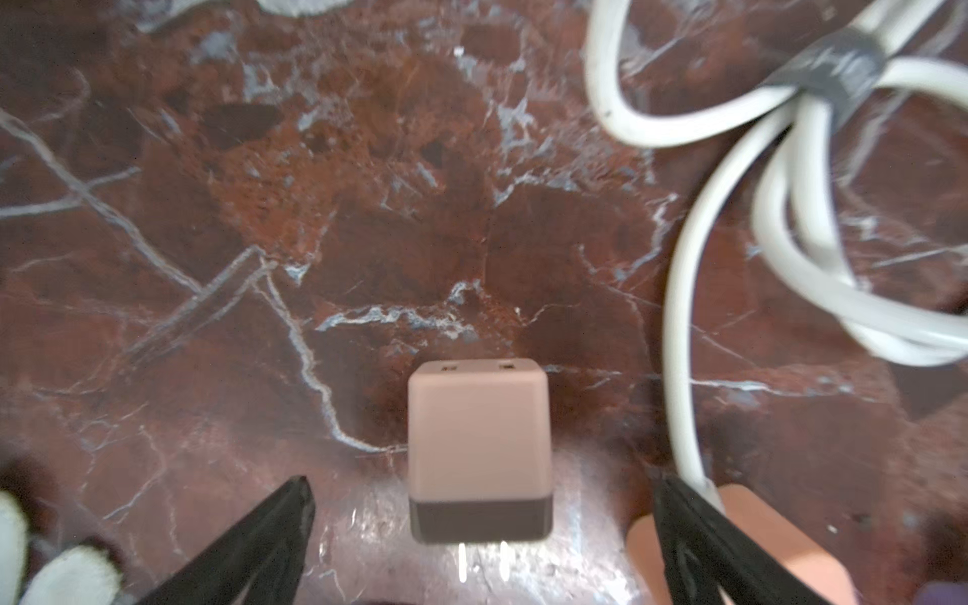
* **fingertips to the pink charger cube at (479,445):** 13 millimeters.
